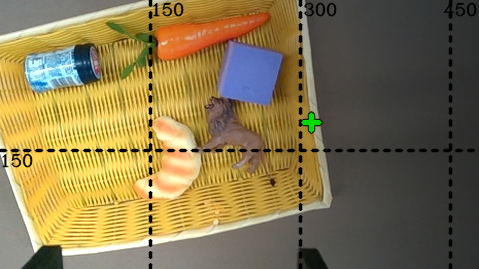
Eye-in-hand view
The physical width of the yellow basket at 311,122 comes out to 38.5 cm.
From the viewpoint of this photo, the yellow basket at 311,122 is 46.7 cm away.
